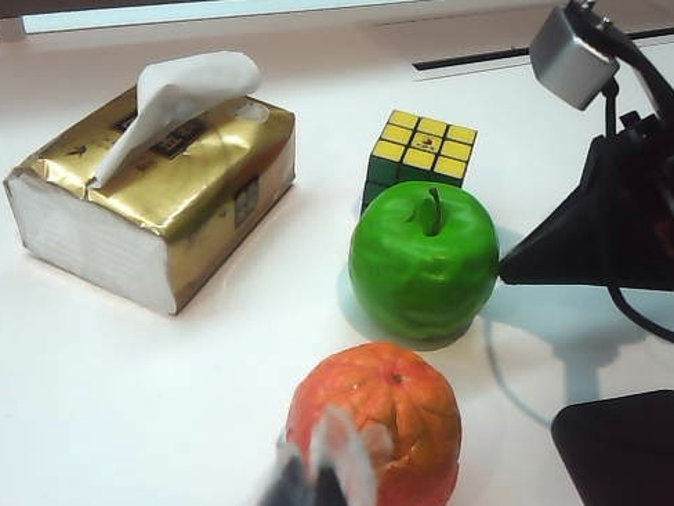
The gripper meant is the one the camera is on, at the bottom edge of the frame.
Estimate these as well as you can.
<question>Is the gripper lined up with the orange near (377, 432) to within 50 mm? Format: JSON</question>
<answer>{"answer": false}</answer>
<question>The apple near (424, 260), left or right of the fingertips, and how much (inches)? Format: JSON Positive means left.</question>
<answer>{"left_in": -1.3}</answer>
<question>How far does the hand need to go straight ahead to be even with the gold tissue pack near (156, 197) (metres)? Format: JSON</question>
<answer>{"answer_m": 0.217}</answer>
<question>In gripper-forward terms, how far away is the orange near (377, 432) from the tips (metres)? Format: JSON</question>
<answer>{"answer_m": 0.097}</answer>
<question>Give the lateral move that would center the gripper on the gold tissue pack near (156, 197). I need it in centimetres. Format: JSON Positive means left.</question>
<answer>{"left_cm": 9.8}</answer>
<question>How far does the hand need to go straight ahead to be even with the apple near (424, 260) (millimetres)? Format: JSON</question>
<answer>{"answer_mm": 189}</answer>
